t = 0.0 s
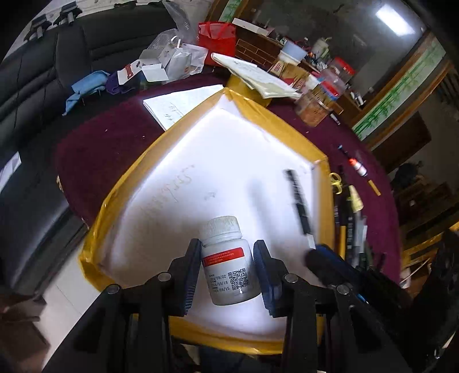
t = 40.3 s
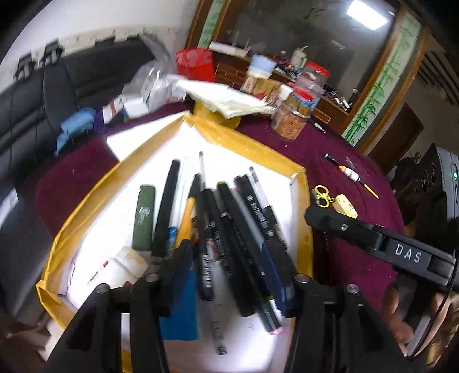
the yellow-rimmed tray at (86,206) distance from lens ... 12.8 centimetres
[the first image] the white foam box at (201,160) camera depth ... 21.1 centimetres
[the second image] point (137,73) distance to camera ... 83.3 centimetres
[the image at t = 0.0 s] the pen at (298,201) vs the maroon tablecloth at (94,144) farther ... The maroon tablecloth
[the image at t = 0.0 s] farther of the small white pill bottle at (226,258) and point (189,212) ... Point (189,212)
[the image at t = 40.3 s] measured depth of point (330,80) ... 102.5 centimetres
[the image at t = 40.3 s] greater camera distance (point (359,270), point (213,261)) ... Point (359,270)
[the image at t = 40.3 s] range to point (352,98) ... 95.2 centimetres
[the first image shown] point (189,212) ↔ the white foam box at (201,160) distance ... 6.9 centimetres
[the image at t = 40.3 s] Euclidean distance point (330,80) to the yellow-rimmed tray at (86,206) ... 164.6 centimetres
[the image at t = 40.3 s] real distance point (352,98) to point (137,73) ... 158.2 centimetres
